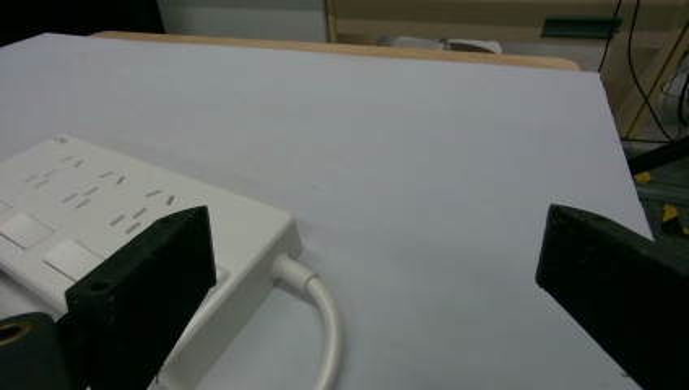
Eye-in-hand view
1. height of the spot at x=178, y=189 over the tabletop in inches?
1.0
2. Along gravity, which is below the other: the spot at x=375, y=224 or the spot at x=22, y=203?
spot at x=375, y=224
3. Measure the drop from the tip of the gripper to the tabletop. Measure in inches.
2.6
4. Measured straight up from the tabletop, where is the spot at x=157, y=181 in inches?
1.0
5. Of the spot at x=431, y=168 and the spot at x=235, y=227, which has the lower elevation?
spot at x=431, y=168
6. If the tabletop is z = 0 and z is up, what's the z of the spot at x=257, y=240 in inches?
1.0
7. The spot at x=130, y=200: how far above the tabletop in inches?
1.0
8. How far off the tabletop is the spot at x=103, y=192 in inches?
1.0
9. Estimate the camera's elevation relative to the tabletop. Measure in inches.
5.6
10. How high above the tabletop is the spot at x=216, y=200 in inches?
1.0
